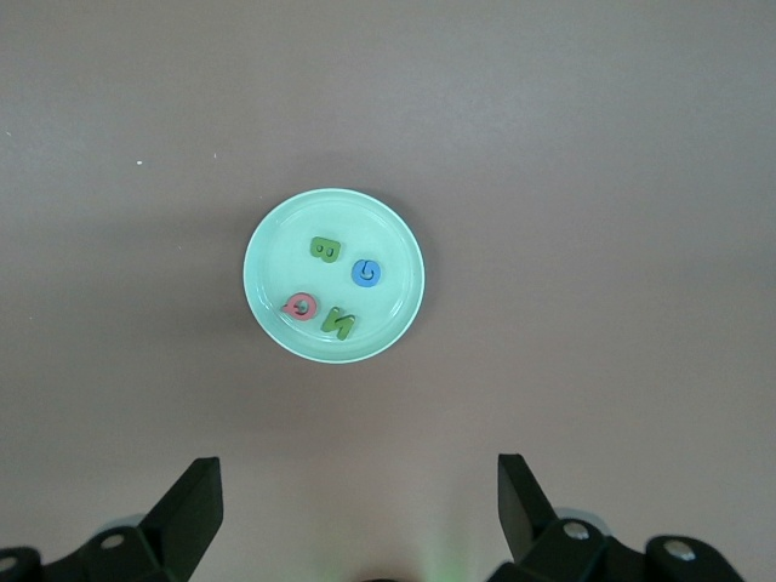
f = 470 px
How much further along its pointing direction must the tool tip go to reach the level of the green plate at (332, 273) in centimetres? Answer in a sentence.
Ignoring sideways offset, the green plate is ahead of the fingertips along the gripper's pointing direction by 37.9 centimetres.
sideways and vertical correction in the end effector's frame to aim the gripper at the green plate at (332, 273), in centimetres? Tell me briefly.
It's 5.1 centimetres left and 3.8 centimetres up.
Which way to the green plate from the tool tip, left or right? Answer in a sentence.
To grasp the green plate, the jaws have to slide left.
